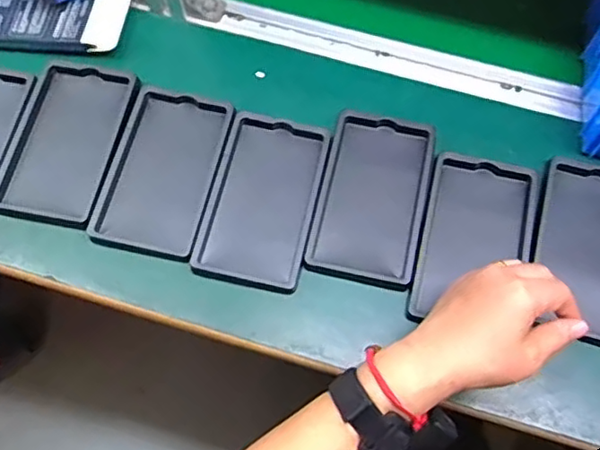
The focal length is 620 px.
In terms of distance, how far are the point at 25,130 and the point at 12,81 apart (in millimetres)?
56

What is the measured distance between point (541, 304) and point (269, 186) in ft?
0.87

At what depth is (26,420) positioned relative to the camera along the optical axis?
3.848ft

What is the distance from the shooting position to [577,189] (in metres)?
0.55

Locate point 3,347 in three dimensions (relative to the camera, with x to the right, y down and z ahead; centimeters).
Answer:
(-55.7, 23.0, 116.3)

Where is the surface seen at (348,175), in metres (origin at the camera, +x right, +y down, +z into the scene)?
(0.045, -0.046, 0.573)

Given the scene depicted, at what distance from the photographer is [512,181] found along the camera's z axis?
1.836 feet

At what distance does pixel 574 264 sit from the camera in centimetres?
52.3

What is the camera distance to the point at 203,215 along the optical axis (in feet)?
1.77

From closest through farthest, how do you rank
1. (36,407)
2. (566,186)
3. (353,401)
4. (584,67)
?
(353,401), (566,186), (584,67), (36,407)

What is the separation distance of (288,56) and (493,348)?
14.55 inches

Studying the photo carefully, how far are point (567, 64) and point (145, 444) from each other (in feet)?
3.27

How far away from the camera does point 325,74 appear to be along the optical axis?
0.62 m

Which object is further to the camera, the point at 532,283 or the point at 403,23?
the point at 403,23

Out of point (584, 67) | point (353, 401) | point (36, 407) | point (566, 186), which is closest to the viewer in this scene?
point (353, 401)

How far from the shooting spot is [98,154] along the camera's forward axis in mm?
566

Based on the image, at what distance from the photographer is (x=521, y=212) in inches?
21.59

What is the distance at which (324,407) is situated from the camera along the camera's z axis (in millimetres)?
415

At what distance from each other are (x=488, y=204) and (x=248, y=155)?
8.88 inches

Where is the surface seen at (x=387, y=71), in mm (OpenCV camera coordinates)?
(90, -158, 632)

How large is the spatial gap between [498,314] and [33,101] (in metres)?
0.46

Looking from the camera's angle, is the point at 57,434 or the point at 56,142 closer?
the point at 56,142

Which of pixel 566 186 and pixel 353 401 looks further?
pixel 566 186
